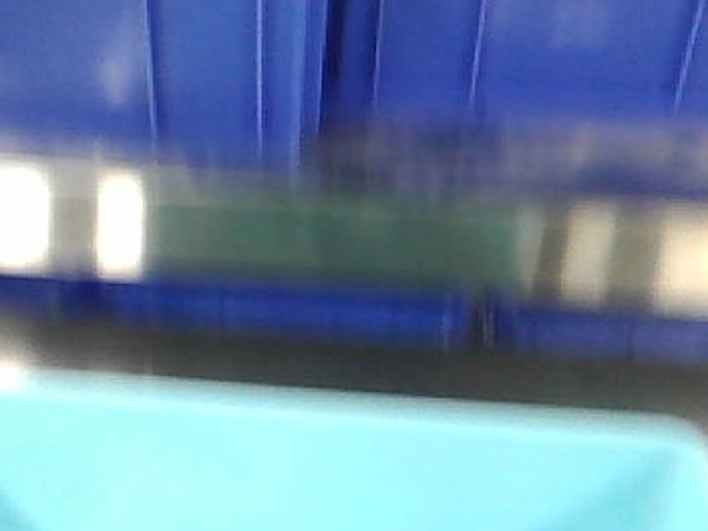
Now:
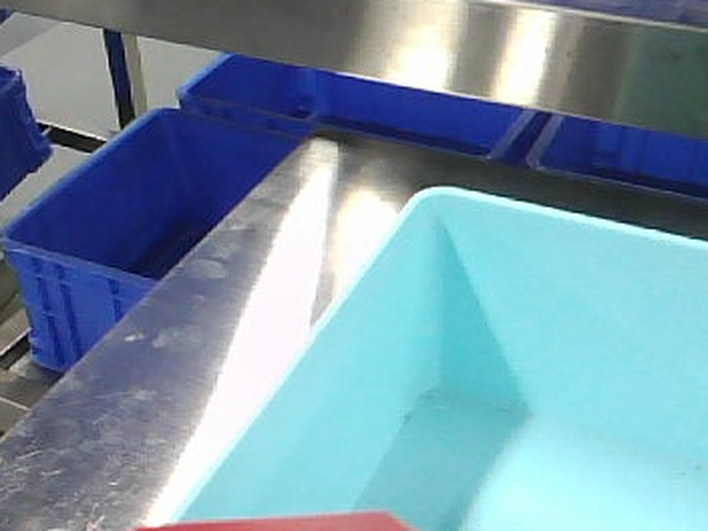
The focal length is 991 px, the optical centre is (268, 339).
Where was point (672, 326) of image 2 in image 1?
[143, 465]
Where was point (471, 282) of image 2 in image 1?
out of view
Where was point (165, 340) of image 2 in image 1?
out of view
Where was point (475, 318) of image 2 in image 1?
out of view
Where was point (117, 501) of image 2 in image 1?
out of view
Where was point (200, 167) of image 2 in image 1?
out of view
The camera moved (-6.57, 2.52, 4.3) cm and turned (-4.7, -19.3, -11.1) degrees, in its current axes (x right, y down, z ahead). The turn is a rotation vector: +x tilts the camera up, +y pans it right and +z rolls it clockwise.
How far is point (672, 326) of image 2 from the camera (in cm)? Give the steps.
Same point in image 1: (143, 465)
Lens distortion: small
Corrected for the turn = (143, 465) rotated by (4.7, 19.3, 11.1) degrees = (464, 390)
Disparity in x = 464 − 672 = -208 px
Pixels from centre = 464 − 268 = 196 px
Depth = (focal length × move right − pixels from centre × move ahead) / disparity = (991 × (-6.57) − 196 × 4.3) / (-208) = (-6510.87 − 842.8) / (-208) = -7353.67 / (-208) = 35.4 cm
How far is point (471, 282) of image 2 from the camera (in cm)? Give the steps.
Same point in image 1: out of view, so can't triangulate
Depth ≈ 39.2 cm
